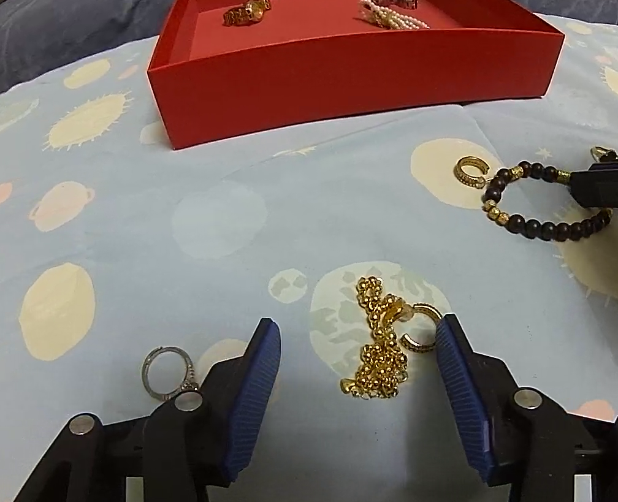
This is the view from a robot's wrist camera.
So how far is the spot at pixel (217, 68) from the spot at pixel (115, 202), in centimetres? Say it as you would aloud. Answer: eight centimetres
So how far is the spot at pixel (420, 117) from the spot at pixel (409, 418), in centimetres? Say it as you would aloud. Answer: sixteen centimetres
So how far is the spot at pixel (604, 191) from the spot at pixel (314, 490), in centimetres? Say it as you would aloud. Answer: seventeen centimetres
